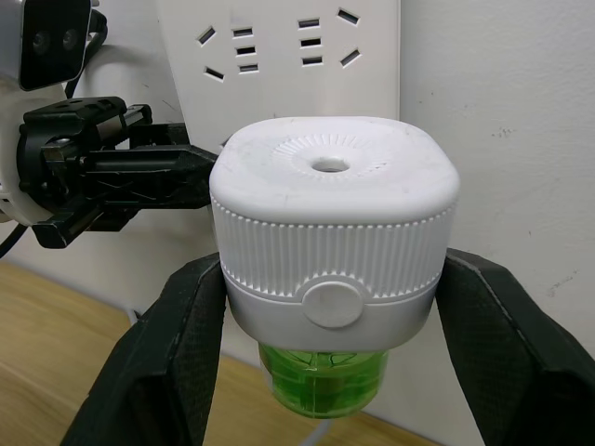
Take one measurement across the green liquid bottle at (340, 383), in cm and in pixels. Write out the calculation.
Physical size ≈ 3.3 cm
Opposite edges: (272, 380), (378, 386)
Apparent size = √((378 - 272)² + (386 - 380)²) = 106 px
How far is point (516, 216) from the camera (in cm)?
18.1
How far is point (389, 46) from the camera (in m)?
0.14
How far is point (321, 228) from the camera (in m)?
0.07
